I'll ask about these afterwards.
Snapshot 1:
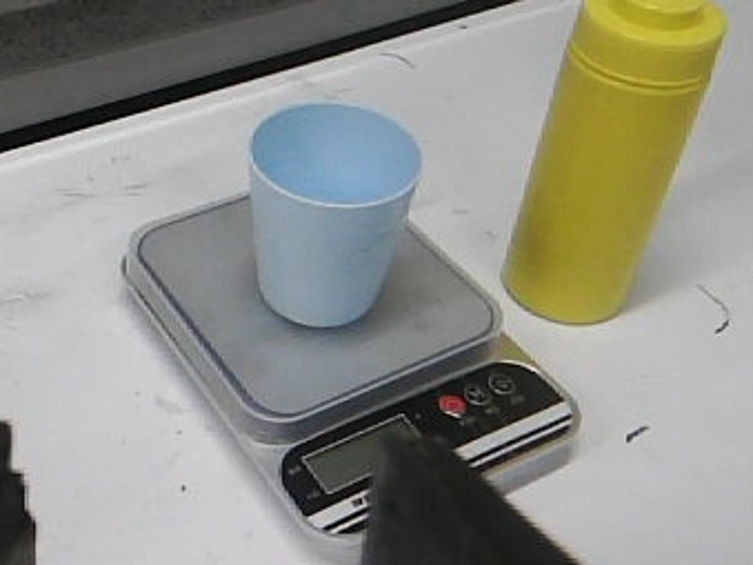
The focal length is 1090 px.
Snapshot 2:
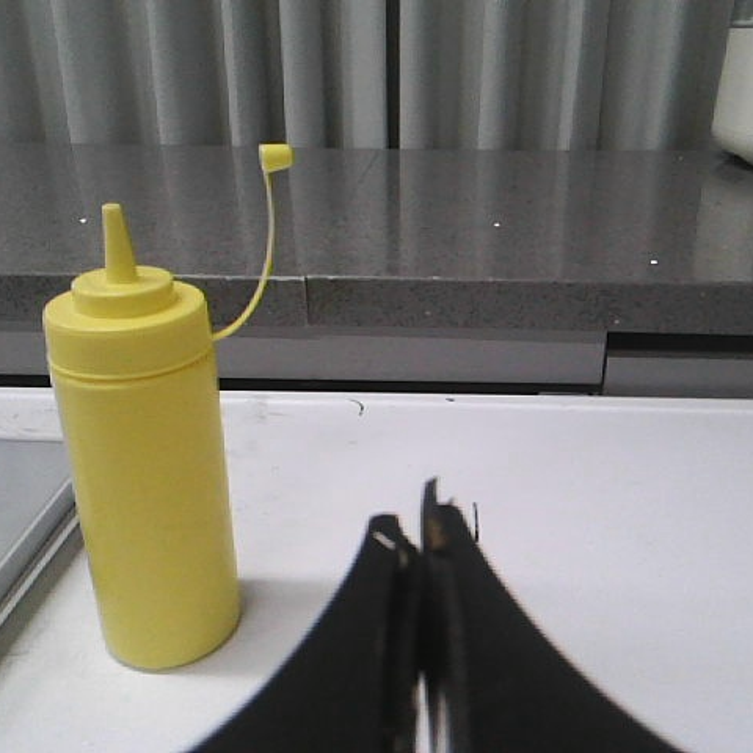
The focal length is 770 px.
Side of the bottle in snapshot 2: left.
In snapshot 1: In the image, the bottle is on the right.
